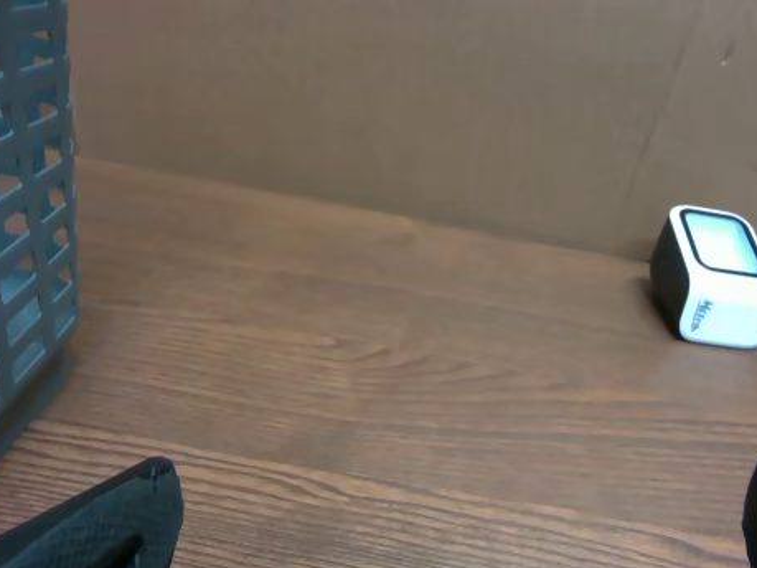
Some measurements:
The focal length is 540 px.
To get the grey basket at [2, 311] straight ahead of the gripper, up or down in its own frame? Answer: The gripper should go down.
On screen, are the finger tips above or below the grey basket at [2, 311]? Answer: The finger tips appear below the grey basket at [2, 311] in the image.
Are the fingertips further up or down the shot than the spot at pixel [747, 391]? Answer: In the shot, the fingertips appear further down.
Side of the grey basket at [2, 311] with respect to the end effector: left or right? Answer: Going by the photo, left.
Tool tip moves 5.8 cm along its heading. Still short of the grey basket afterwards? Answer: Yes
